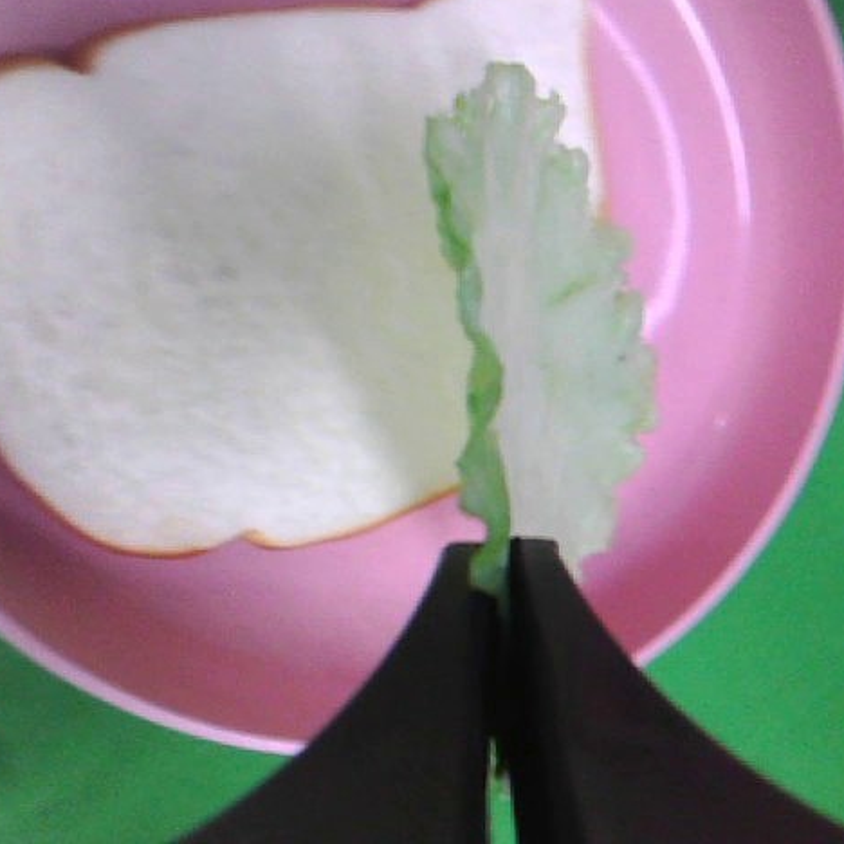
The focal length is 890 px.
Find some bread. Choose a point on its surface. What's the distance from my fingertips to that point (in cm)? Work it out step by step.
Where the fingertips would meet: pixel (492, 605), depth ≈ 12.1 cm
Bread: pixel (210, 302), depth ≈ 16.4 cm
Ahead = object depth - fingertip depth = 16.4 - 12.1 = 4.3 cm
Right of the fingertips ≈ -5.2 cm
Down from the fingertips ≈ -4.5 cm
Total distance = sqrt(ahead^2 + right^2 + down^2) = sqrt(4.3^2 + (-5.2)^2 + (-4.5)^2) = 8.1 cm
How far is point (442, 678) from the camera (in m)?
0.083
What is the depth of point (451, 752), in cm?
7.1
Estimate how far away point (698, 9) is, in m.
0.203
